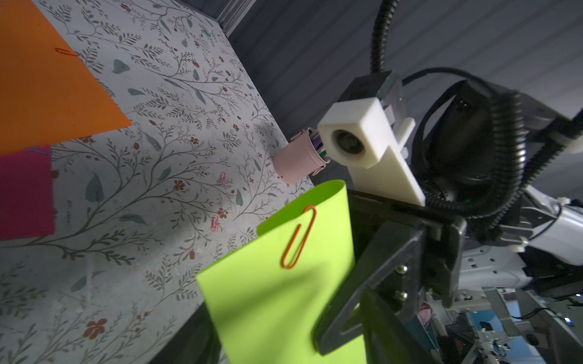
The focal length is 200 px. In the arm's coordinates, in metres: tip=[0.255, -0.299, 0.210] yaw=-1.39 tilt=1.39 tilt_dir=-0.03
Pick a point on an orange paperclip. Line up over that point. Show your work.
Orange paperclip: at (298, 237)
Where the gripper would land: (124, 354)
Offset right in the image ~ -0.020 m (as if seen from straight overhead; perspective puts the point's pixel right of the landing spot)
Offset up in the image ~ 0.012 m
Image right, in the arm's axes = (cos(yaw), sin(yaw)) = (cos(-1.39), sin(-1.39)) = (0.180, -0.984)
Image up, in the arm's axes = (-sin(yaw), cos(yaw)) = (0.984, 0.180)
Move = offset right * image right + offset up * image up = -0.020 * (0.180, -0.984) + 0.012 * (0.984, 0.180) = (0.008, 0.022) m
Target = tip + move = (0.255, -0.299) + (0.008, 0.022) = (0.263, -0.277) m
Distance to move = sqrt(0.008**2 + 0.022**2) = 0.023 m
Lined up to begin with (within 0.02 m)? 0.023 >= 0.02, so no
